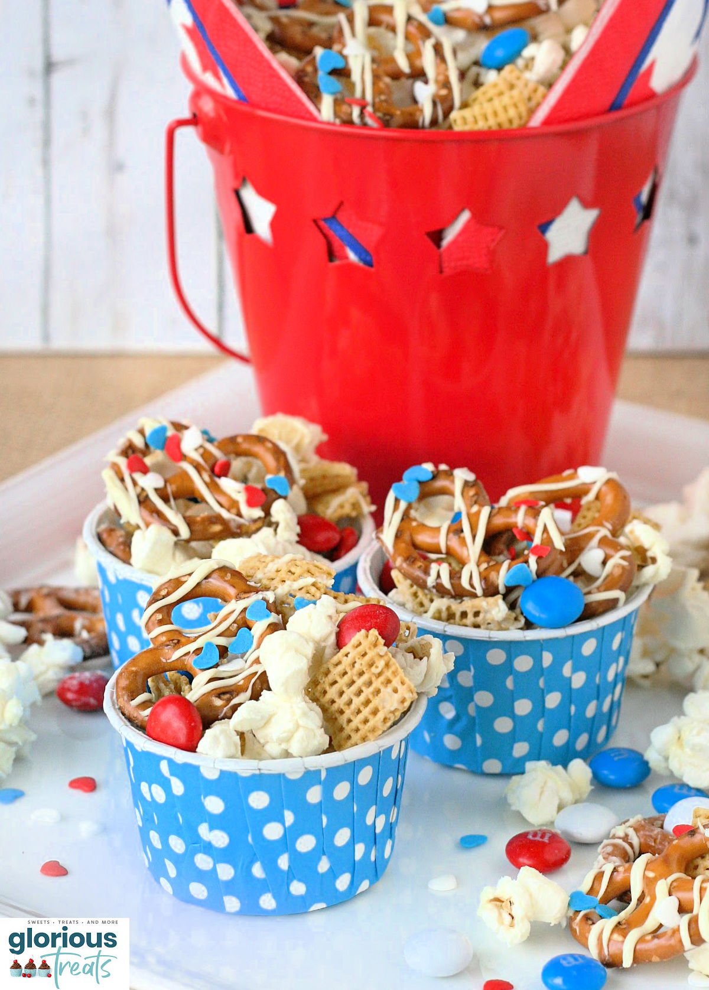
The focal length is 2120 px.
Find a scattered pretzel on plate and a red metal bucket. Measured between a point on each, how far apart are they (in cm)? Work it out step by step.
Scattered pretzel on plate: at (61, 616), depth ≈ 53.5 cm
Red metal bucket: at (433, 300), depth ≈ 52.7 cm
Difference across the image ≈ 12.2 cm
Depth difference = 53.5 − 52.7 = 0.8 cm
Straight-line distance = √(difference across the image² + depth difference²) = √(12.2² + 0.8²) = 12.2 cm
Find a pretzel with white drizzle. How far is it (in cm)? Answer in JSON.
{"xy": [197, 488], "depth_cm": 49.6}
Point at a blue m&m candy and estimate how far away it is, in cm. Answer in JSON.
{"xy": [552, 602], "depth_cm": 45.8}
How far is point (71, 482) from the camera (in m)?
0.59
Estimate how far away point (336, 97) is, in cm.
51.3
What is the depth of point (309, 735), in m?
0.42
